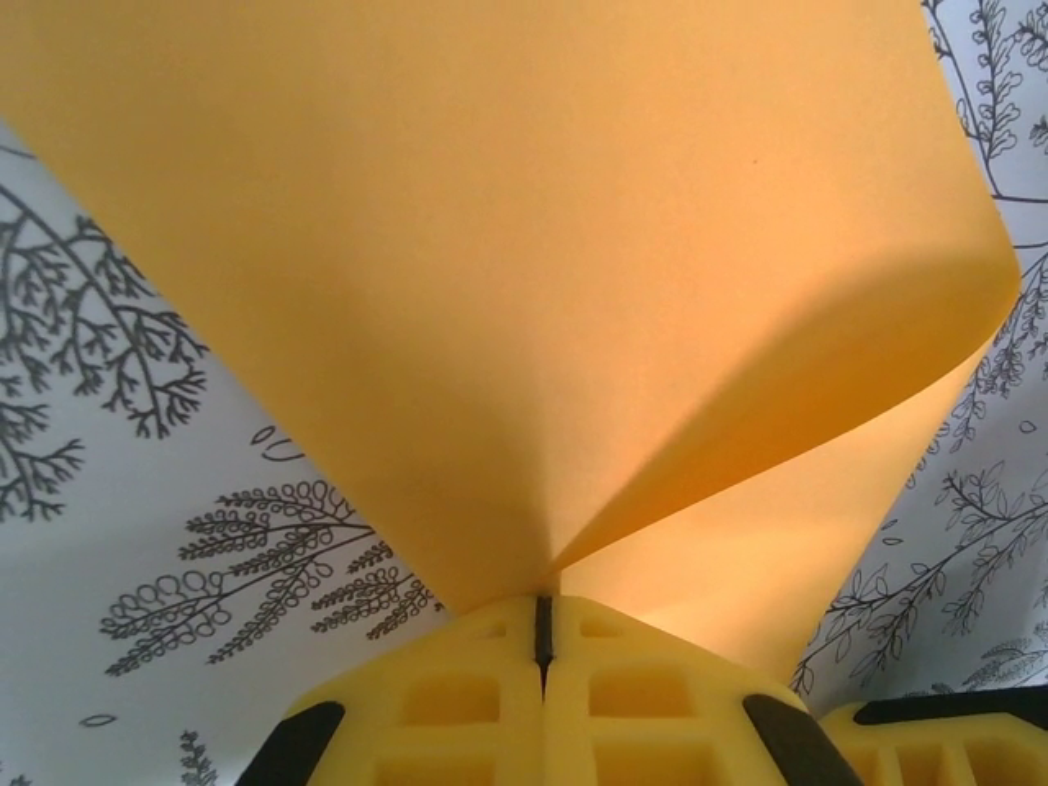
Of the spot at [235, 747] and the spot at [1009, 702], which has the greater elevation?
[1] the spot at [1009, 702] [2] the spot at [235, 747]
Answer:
1
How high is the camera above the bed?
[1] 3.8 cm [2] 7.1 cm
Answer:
2
